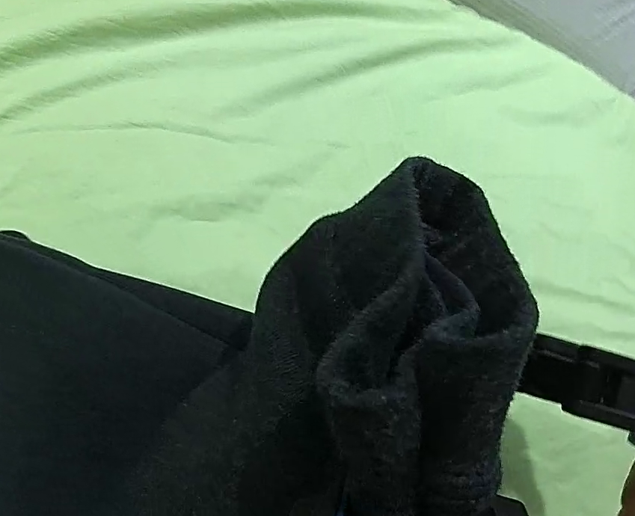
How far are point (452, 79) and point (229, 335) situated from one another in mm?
311

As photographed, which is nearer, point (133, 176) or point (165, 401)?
point (165, 401)

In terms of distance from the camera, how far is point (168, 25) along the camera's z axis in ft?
0.94

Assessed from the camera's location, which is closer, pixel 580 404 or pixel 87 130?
pixel 580 404

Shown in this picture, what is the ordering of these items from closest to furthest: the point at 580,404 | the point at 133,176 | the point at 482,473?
the point at 482,473
the point at 580,404
the point at 133,176

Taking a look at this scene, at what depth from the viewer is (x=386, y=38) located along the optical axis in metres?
0.36

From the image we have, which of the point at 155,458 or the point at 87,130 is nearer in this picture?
the point at 155,458

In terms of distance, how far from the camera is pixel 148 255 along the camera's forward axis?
21.8cm

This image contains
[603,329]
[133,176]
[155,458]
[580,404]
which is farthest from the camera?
[603,329]

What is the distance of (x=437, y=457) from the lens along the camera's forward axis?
3.07 inches

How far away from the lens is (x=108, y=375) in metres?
0.17

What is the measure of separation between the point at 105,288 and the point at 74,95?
136 millimetres

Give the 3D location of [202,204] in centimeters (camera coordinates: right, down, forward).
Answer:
(-6.2, -3.0, 24.2)

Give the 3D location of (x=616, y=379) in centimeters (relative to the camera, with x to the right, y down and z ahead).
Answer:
(7.9, 3.0, 10.0)

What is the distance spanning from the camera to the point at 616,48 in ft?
2.23

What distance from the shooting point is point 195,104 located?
0.888 ft

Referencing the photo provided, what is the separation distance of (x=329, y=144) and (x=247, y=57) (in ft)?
0.30

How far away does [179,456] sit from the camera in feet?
0.52

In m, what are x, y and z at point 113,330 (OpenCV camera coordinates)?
(-0.087, 0.027, 0.179)

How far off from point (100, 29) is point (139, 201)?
0.476 ft

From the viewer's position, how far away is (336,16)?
35.3 cm

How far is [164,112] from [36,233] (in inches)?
4.08

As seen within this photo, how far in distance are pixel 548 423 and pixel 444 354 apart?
0.23 metres
